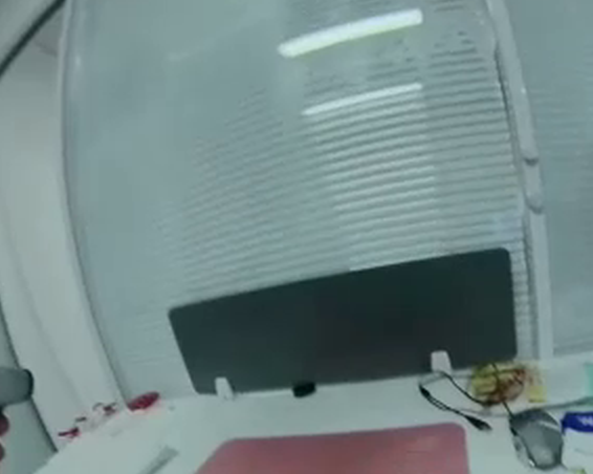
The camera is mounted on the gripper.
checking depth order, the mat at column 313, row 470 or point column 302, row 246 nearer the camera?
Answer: The mat at column 313, row 470
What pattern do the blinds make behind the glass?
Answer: Thin horizontal stripes
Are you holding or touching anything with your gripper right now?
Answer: No, nothing can be seen held or touched by the gripper.
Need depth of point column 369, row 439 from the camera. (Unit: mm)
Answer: Roughly 408 mm
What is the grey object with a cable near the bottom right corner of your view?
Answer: A computer mouse
